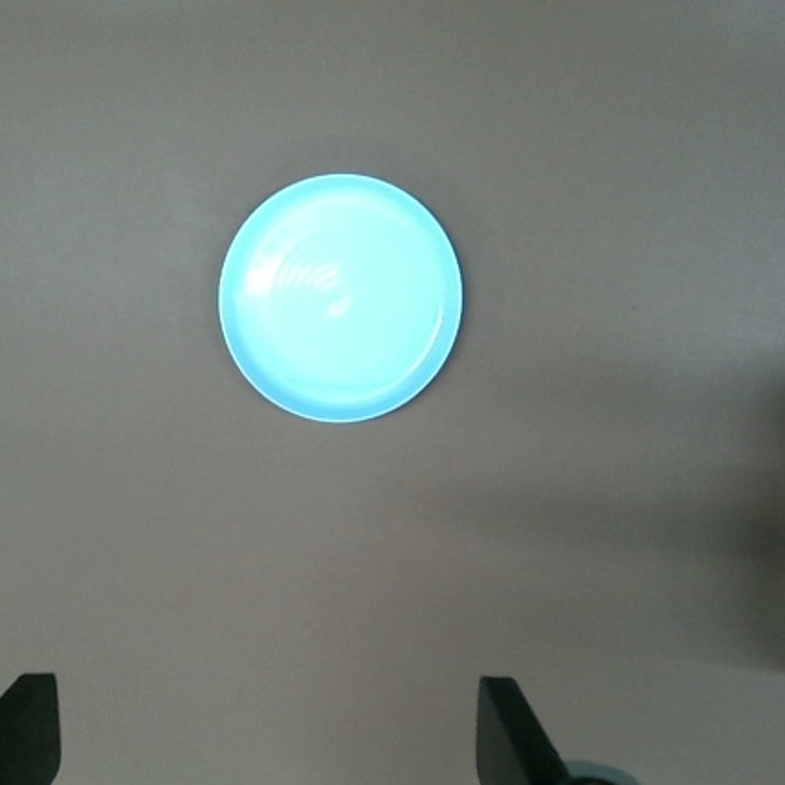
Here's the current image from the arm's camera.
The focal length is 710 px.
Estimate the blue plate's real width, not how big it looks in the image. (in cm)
18.6cm.

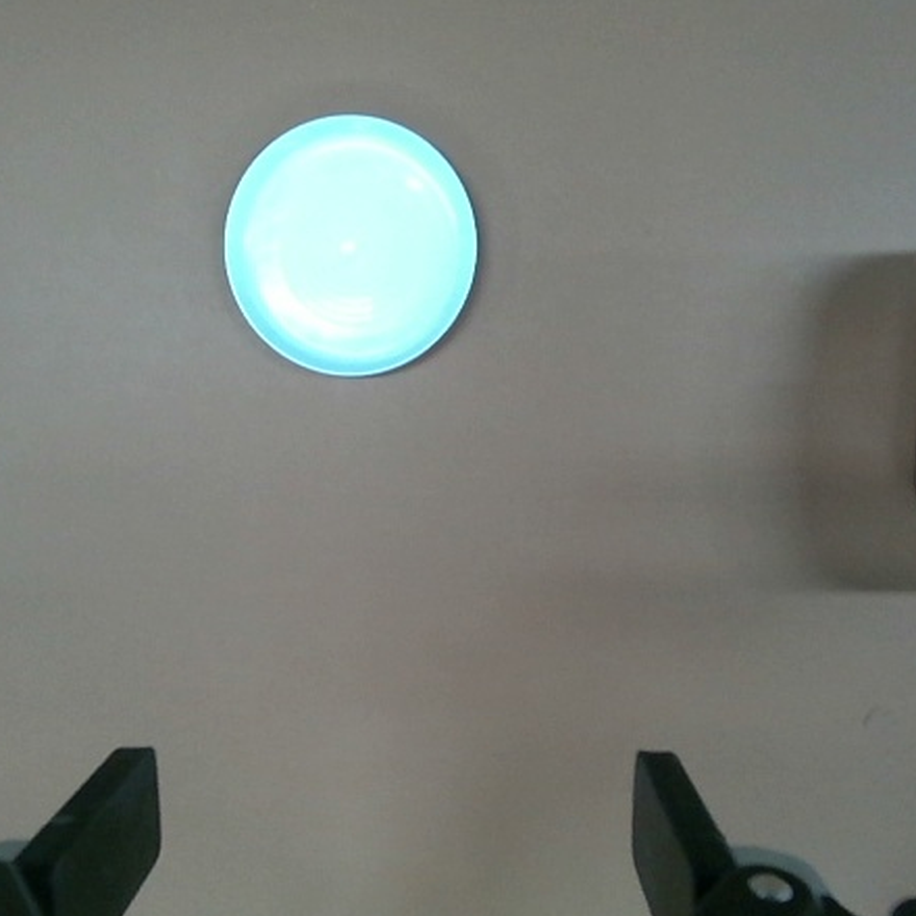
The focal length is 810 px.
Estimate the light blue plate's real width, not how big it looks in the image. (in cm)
18.6cm.

